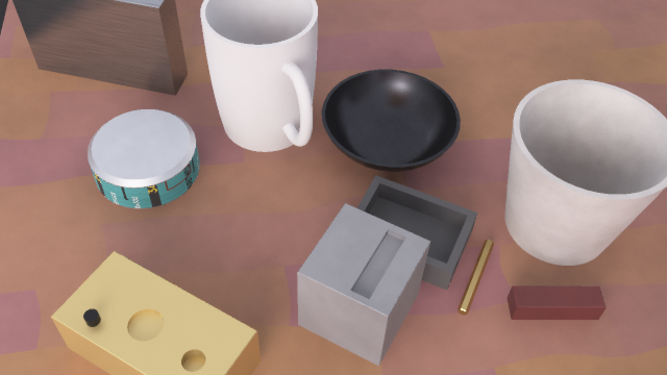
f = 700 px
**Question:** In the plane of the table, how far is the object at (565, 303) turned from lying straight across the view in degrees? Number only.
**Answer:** 1

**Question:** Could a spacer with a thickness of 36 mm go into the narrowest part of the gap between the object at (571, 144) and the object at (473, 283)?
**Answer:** No

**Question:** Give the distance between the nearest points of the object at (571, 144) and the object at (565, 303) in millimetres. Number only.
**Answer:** 26

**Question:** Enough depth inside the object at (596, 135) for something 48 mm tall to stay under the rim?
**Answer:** Yes

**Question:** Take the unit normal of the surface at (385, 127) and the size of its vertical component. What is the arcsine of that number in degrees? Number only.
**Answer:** 90

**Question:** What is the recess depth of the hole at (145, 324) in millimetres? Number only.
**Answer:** 4

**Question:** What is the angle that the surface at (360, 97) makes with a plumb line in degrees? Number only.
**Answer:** 42

